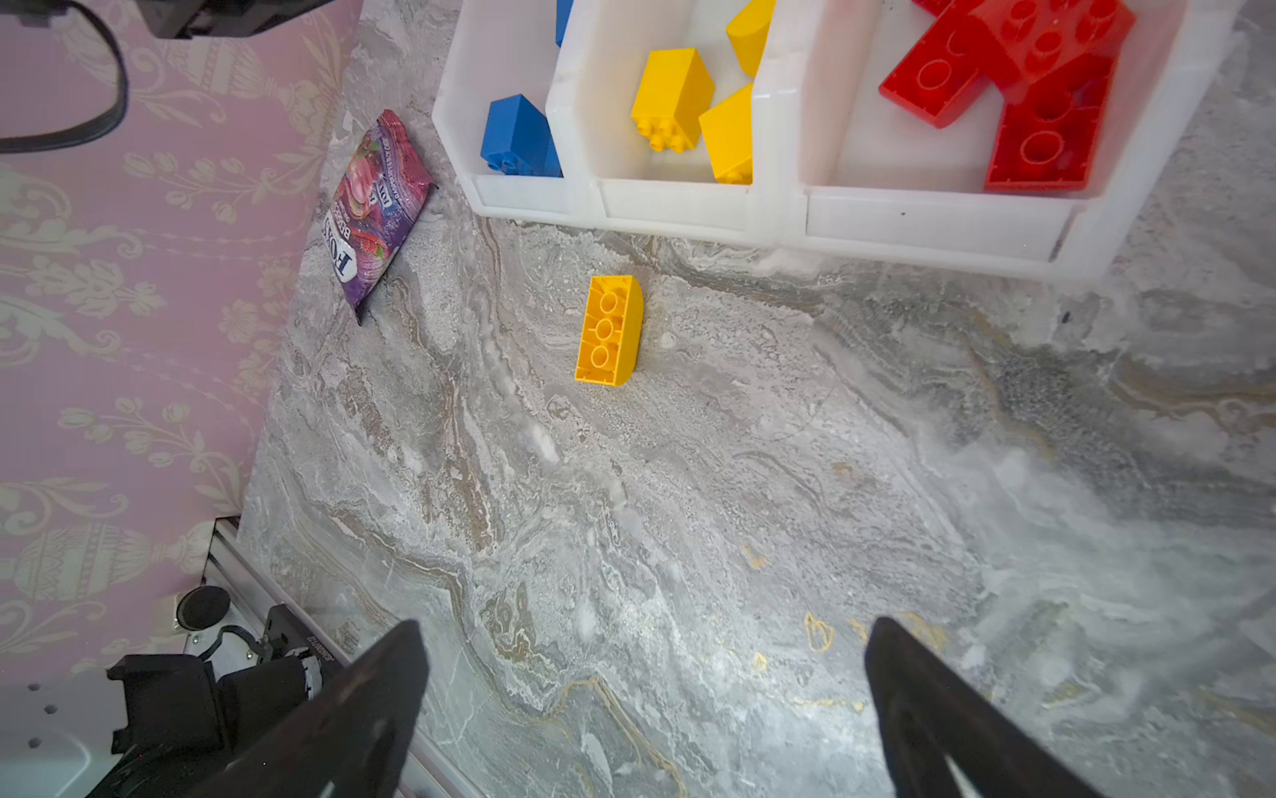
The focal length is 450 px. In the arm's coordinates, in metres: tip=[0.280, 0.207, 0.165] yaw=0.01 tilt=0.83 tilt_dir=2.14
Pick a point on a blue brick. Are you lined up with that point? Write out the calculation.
Blue brick: at (520, 151)
Going straight down, the gripper lands at: (794, 560)
Gap right in the picture ≈ -0.160 m
Gap up in the picture ≈ 0.248 m
Picture right, in the arm's axes = (cos(yaw), sin(yaw)) = (cos(0.01), sin(0.01)) = (1.000, 0.010)
Picture up, in the arm's axes = (-sin(yaw), cos(yaw)) = (-0.010, 1.000)
Move = gap right × picture right + gap up × picture up = -0.160 × (1.000, 0.010) + 0.248 × (-0.010, 1.000) = (-0.162, 0.246) m
Goal = tip + move = (0.280, 0.207) + (-0.162, 0.246) = (0.118, 0.453) m
Distance to move = √((-0.162)² + 0.246²) = 0.295 m
Lined up (within 0.02 m)? 0.295 ≥ 0.02, so no
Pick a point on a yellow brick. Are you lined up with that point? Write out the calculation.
Yellow brick: at (675, 90)
Going straight down, the gripper lands at: (794, 560)
Gap right in the picture ≈ -0.043 m
Gap up in the picture ≈ 0.243 m
Picture right, in the arm's axes = (cos(yaw), sin(yaw)) = (cos(0.01), sin(0.01)) = (1.000, 0.010)
Picture up, in the arm's axes = (-sin(yaw), cos(yaw)) = (-0.010, 1.000)
Move = gap right × picture right + gap up × picture up = -0.043 × (1.000, 0.010) + 0.243 × (-0.010, 1.000) = (-0.045, 0.243) m
Goal = tip + move = (0.280, 0.207) + (-0.045, 0.243) = (0.235, 0.450) m
Distance to move = √((-0.045)² + 0.243²) = 0.247 m
Lined up (within 0.02 m)? 0.247 ≥ 0.02, so no
